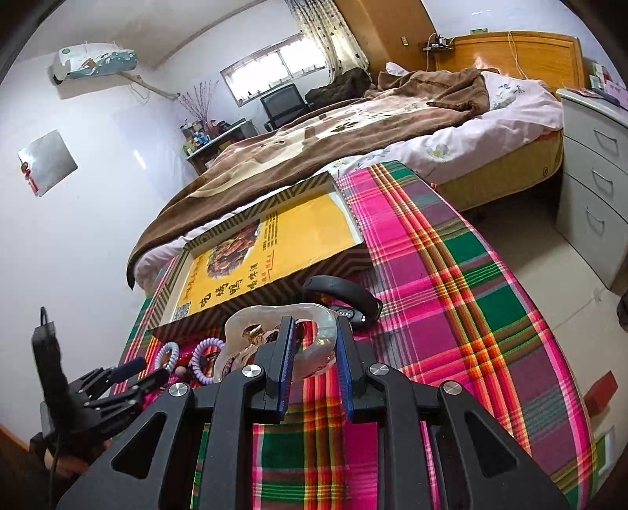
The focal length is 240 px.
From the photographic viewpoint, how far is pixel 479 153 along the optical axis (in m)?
0.502

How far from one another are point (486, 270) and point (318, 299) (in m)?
0.164

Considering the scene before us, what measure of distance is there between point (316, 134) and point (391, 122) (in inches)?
16.05

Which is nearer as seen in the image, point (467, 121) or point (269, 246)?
point (269, 246)

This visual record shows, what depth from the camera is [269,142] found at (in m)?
1.297

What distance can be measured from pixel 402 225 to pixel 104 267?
5.297 feet

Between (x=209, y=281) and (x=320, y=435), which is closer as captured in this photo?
(x=320, y=435)

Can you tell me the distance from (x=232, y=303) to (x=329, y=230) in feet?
0.513

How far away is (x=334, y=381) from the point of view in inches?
6.79

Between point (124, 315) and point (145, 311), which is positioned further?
point (124, 315)

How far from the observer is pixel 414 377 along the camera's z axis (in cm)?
14.8

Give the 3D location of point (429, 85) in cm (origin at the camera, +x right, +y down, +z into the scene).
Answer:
(67.9, -102.7, 98.8)

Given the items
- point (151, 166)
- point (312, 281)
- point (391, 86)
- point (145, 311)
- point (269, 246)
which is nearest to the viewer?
point (312, 281)

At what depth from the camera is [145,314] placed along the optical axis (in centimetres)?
39.4

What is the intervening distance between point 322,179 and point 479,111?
679 millimetres

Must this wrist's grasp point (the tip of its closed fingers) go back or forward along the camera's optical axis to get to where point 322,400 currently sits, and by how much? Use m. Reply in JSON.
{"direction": "forward", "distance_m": 0.035}

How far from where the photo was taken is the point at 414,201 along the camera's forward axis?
292 millimetres

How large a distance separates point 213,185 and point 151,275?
450 mm

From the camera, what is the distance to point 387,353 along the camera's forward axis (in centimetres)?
17.2

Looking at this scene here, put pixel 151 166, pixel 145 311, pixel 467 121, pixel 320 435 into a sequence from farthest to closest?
pixel 151 166 > pixel 467 121 > pixel 145 311 > pixel 320 435

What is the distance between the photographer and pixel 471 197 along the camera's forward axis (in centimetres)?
58.5

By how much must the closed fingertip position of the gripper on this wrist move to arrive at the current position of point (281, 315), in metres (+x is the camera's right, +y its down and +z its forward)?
(-0.018, -0.008, 0.002)

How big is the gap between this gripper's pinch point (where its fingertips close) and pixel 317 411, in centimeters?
8.1

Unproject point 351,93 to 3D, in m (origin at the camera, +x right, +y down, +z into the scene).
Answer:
(0.371, -1.622, 1.876)

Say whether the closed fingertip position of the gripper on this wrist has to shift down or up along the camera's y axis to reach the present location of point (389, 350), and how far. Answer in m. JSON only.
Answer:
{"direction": "down", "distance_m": 0.031}

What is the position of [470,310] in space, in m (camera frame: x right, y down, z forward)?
(0.127, 0.038, 0.161)

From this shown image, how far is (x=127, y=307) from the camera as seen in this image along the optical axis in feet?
3.898
